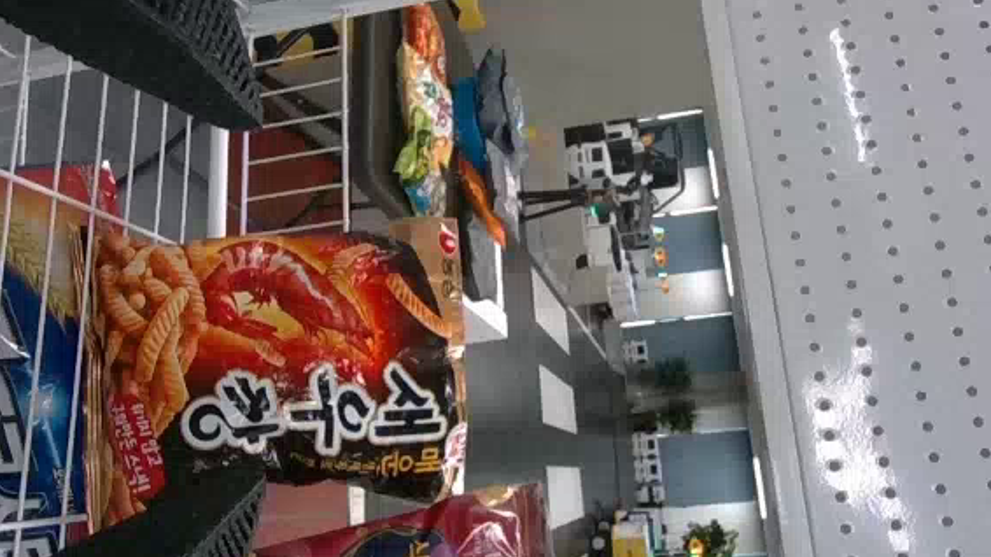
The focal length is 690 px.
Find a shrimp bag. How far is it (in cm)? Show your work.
Location: (305, 352)
Edges: (86, 381), (460, 366)
Size in the image = √((460 - 86)² + (381 - 366)²) = 374 px
Actual size ≈ 18.6 cm
Depth = focal length × actual size / size in the image = 690 × 18.6 / 374 = 34.3 cm
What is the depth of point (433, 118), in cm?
139.4
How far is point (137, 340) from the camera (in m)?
0.33
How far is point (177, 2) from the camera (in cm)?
10.5
